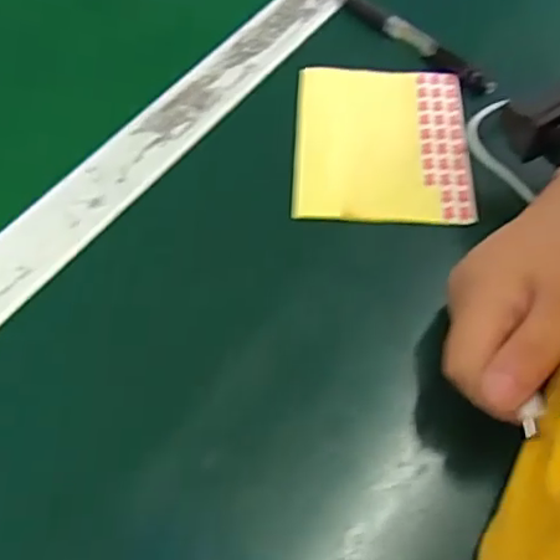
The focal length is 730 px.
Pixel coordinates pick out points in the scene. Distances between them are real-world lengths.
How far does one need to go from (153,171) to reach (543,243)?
0.722 feet

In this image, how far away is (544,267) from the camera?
0.993 feet

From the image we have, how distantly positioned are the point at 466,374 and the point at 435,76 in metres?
0.23

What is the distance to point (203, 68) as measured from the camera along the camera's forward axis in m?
0.46

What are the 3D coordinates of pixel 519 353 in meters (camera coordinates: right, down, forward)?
(0.097, 0.030, 0.292)

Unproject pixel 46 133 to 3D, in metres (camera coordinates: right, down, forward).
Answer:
(-0.345, -0.217, 1.080)

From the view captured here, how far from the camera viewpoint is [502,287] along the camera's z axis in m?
0.30

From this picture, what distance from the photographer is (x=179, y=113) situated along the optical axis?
439 mm

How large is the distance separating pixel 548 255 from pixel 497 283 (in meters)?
0.03

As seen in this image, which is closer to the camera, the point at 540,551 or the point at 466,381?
the point at 540,551

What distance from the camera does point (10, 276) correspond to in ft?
1.24

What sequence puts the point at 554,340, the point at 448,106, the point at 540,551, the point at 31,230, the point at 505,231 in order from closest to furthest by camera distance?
the point at 540,551, the point at 554,340, the point at 505,231, the point at 31,230, the point at 448,106

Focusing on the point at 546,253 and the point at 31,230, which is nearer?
the point at 546,253

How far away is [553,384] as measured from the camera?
297 mm

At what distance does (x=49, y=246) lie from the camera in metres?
0.39

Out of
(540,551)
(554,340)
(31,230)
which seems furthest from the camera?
(31,230)

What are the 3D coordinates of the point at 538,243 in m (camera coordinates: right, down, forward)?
(0.113, -0.016, 0.312)

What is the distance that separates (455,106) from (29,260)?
0.27m

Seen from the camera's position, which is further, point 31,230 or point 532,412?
point 31,230

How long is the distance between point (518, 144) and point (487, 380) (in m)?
0.15

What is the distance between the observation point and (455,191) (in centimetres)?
40.8

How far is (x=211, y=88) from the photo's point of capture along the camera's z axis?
1.474ft

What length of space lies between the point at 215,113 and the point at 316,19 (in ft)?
0.37
